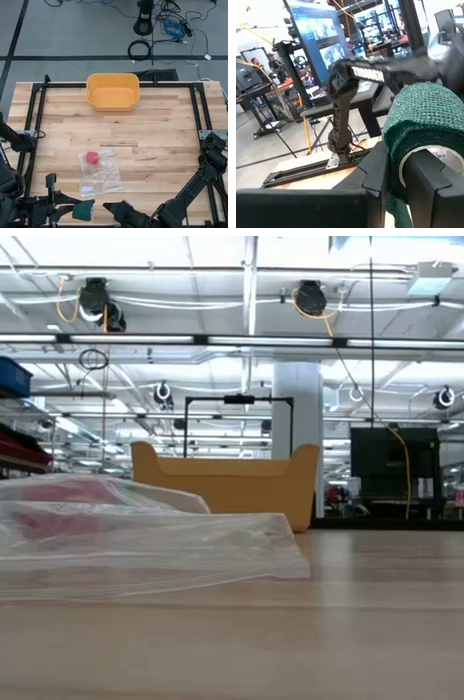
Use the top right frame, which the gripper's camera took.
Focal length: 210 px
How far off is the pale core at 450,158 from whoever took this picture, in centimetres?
8
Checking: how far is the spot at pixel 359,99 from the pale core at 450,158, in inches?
39
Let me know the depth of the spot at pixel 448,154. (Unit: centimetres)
8
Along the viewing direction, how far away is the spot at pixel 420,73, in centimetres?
29
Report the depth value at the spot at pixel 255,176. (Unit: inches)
115
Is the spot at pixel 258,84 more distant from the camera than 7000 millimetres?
no
